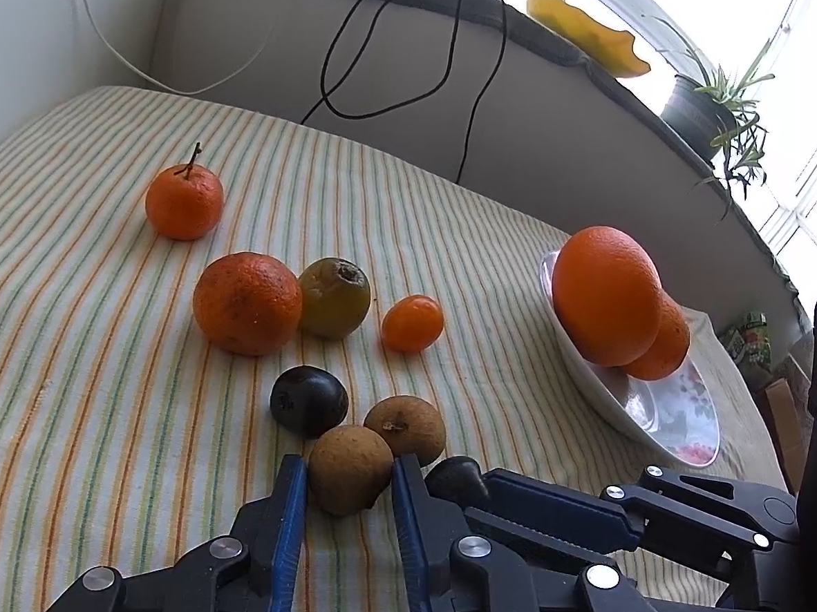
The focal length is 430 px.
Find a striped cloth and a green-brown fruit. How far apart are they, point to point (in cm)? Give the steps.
Striped cloth: at (12, 382), depth ≈ 10.9 cm
Green-brown fruit: at (334, 298), depth ≈ 16.5 cm
Difference in the image plane ≈ 11.1 cm
Depth difference = 16.5 - 10.9 = 5.6 cm
Straight-line distance = sqrt(difference in the image plane^2 + depth difference^2) = sqrt(11.1^2 + 5.6^2) = 12.4 cm
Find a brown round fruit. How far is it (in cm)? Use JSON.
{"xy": [348, 468], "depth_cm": 11.7}
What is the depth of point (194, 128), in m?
0.26
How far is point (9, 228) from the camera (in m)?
0.15
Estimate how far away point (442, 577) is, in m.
0.07
